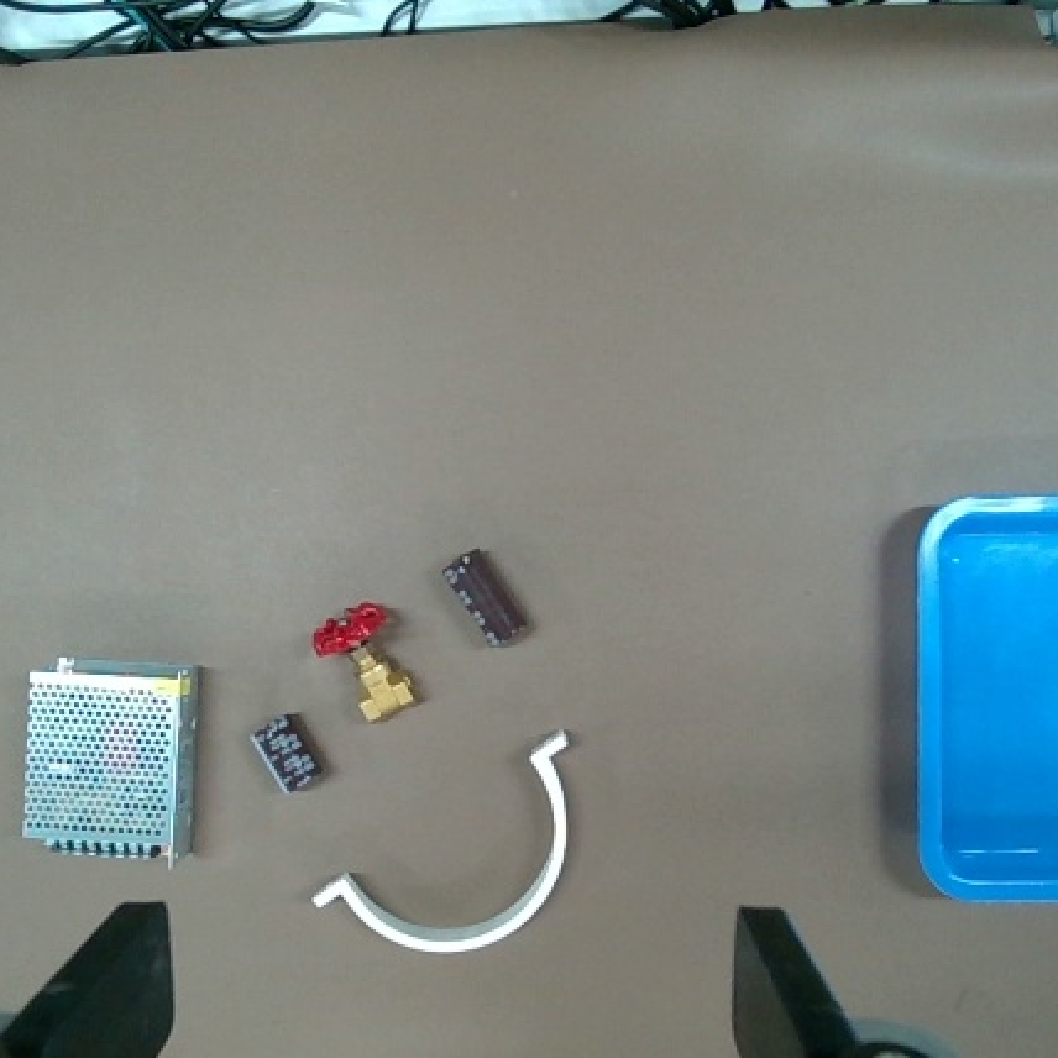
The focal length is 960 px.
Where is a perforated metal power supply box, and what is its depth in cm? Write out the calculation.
Pixel: (112, 727)
Opposite edges: (105, 855), (115, 663)
Apparent size = √((115 − 105)² + (855 − 663)²) = 192 px
Actual size ≈ 12.5 cm
Depth = focal length × actual size / apparent size = 960 × 12.5 / 192 = 62.5 cm
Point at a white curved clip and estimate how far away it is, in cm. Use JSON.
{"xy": [396, 930], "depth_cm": 63.4}
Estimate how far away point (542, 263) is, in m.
0.648
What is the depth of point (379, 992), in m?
0.654
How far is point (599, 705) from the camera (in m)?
0.650
